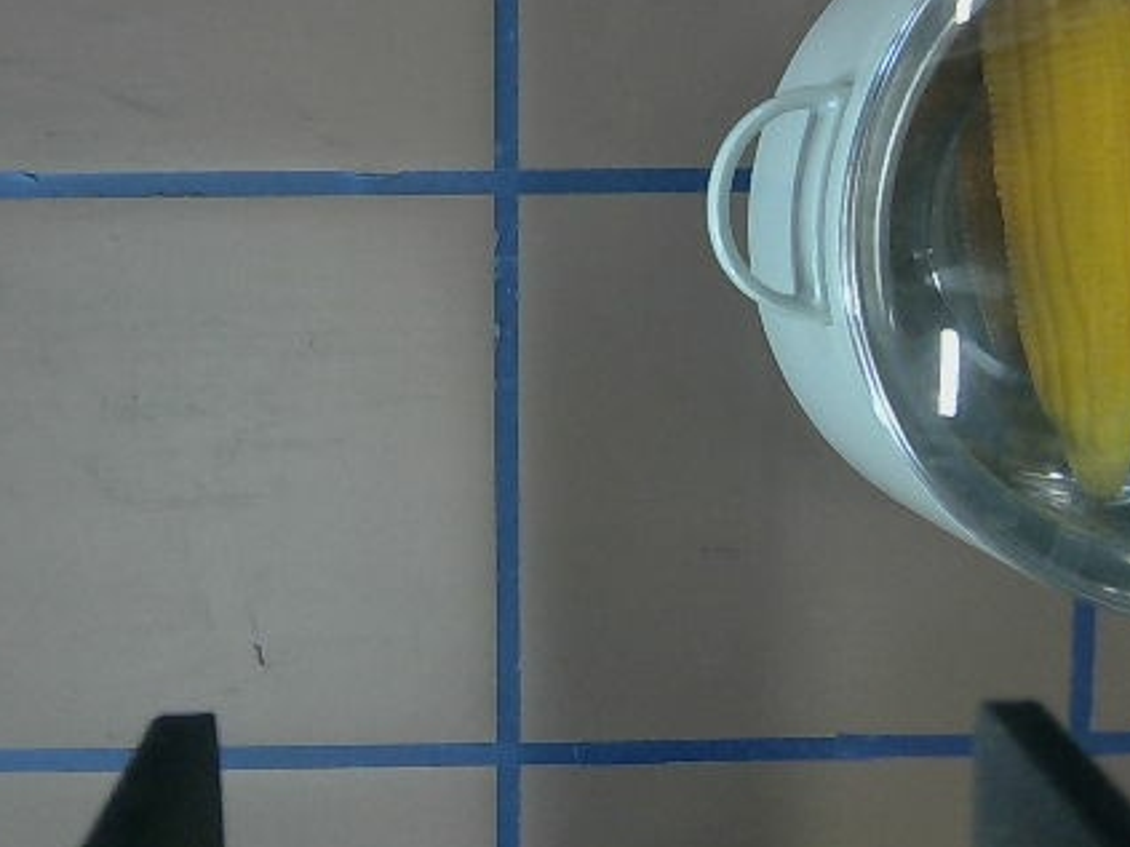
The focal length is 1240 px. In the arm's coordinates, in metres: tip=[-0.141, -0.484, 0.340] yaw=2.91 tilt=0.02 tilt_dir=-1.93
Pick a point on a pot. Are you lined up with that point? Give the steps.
Pot: pixel (872, 260)
Going straight down, the gripper lands at: (519, 364)
Offset right in the picture ≈ 0.099 m
Offset up in the picture ≈ 0.049 m
Picture right, in the arm's axes = (cos(yaw), sin(yaw)) = (cos(2.91), sin(2.91)) = (-0.973, 0.230)
Picture up, in the arm's axes = (-sin(yaw), cos(yaw)) = (-0.230, -0.973)
Move = offset right × picture right + offset up × picture up = 0.099 × (-0.973, 0.230) + 0.049 × (-0.230, -0.973) = (-0.108, -0.025) m
New position = tip + move = (-0.141, -0.484) + (-0.108, -0.025) = (-0.249, -0.509) m
Distance to move = √((-0.108)² + (-0.025)²) = 0.111 m
Lined up (within 0.02 m)? 0.111 ≥ 0.02, so no
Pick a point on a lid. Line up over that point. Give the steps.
Lid: pixel (1091, 209)
Going straight down, the gripper lands at: (519, 364)
Offset right in the picture ≈ 0.184 m
Offset up in the picture ≈ 0.063 m
Picture right, in the arm's axes = (cos(yaw), sin(yaw)) = (cos(2.91), sin(2.91)) = (-0.973, 0.230)
Picture up, in the arm's axes = (-sin(yaw), cos(yaw)) = (-0.230, -0.973)
Move = offset right × picture right + offset up × picture up = 0.184 × (-0.973, 0.230) + 0.063 × (-0.230, -0.973) = (-0.194, -0.019) m
New position = tip + move = (-0.141, -0.484) + (-0.194, -0.019) = (-0.335, -0.503) m
Distance to move = √((-0.194)² + (-0.019)²) = 0.195 m
Lined up before the move (within 0.02 m)? 0.195 ≥ 0.02, so no
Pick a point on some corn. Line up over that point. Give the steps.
Corn: pixel (1067, 73)
Going straight down, the gripper lands at: (519, 364)
Offset right in the picture ≈ 0.175 m
Offset up in the picture ≈ 0.107 m
Picture right, in the arm's axes = (cos(yaw), sin(yaw)) = (cos(2.91), sin(2.91)) = (-0.973, 0.230)
Picture up, in the arm's axes = (-sin(yaw), cos(yaw)) = (-0.230, -0.973)
Move = offset right × picture right + offset up × picture up = 0.175 × (-0.973, 0.230) + 0.107 × (-0.230, -0.973) = (-0.195, -0.064) m
New position = tip + move = (-0.141, -0.484) + (-0.195, -0.064) = (-0.336, -0.548) m
Distance to move = √((-0.195)² + (-0.064)²) = 0.205 m
Lined up before the move (within 0.02 m)? 0.205 ≥ 0.02, so no
